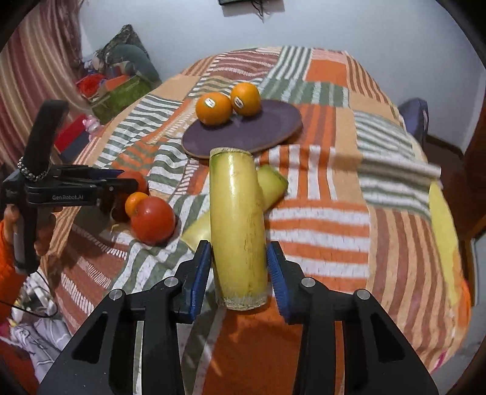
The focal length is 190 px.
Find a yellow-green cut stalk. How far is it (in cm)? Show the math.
Pixel: (235, 192)
Edges: (210, 230), (264, 227)
Apparent size = sqrt((264 - 210)^2 + (230 - 227)^2) = 54 px
Actual size: about 3.4 cm
Distance = focal length * actual size / apparent size = 190 * 3.4 / 54 = 12.0 cm
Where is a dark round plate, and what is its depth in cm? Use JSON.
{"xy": [279, 119], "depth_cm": 27.5}
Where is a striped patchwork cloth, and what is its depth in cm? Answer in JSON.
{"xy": [351, 217], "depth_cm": 15.1}
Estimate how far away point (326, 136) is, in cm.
23.7
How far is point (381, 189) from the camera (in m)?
0.173
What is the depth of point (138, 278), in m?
0.132
